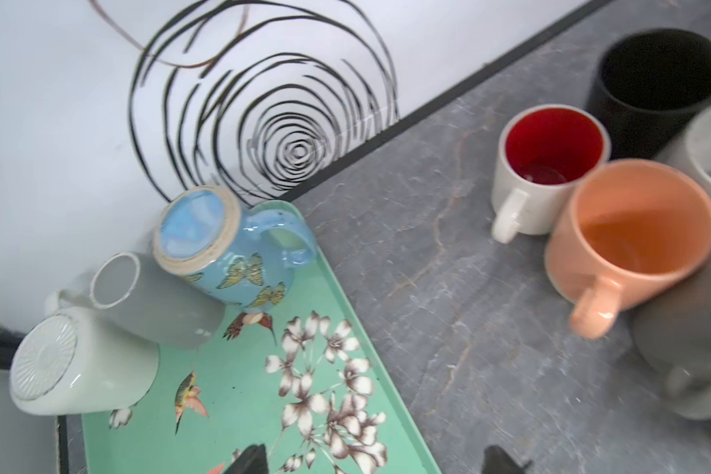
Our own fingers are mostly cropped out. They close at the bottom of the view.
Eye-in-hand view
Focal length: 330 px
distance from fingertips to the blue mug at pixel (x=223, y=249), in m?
The blue mug at pixel (x=223, y=249) is located 0.228 metres from the end effector's fingertips.
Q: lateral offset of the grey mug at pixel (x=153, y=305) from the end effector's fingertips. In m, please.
The lateral move that lines the hand up with the grey mug at pixel (x=153, y=305) is 0.201 metres to the left.
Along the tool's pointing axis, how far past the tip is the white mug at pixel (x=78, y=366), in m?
The approach-axis offset between the TCP and the white mug at pixel (x=78, y=366) is 0.166 metres.
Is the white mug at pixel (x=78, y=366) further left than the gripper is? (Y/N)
Y
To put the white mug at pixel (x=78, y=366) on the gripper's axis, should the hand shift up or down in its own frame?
In the tool frame, pointing straight at the white mug at pixel (x=78, y=366) requires the gripper to move down.
